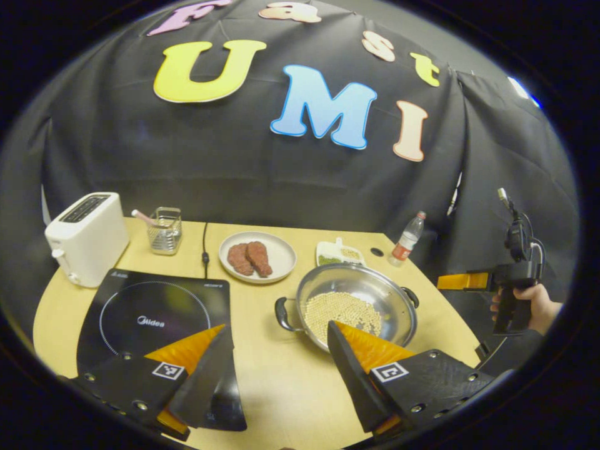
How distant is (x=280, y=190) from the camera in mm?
643

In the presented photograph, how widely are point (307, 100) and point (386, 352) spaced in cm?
66.2

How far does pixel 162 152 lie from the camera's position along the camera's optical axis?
0.44 metres

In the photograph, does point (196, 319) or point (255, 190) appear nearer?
point (196, 319)

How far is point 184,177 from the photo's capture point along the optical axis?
1.679 feet

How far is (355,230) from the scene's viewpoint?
2.811 feet

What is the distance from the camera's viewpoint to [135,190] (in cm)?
46.5

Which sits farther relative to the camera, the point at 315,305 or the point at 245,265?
the point at 245,265

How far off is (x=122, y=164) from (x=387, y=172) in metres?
0.97

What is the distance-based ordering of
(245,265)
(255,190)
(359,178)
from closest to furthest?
(245,265) → (255,190) → (359,178)

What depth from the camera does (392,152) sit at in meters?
0.70

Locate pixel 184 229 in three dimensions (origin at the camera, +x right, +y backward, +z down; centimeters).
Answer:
(-36.2, -55.5, 1.3)

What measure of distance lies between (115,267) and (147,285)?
0.16 metres

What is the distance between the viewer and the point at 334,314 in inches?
15.88

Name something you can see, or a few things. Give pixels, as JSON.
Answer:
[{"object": "smooth white plastic toaster", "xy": [87, 237]}, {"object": "glossy black glass induction cooktop", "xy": [157, 309]}]

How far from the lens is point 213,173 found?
53.9 cm

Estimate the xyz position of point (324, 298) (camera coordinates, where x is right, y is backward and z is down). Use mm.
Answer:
(59, -438, 195)

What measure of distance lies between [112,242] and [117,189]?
0.868 feet
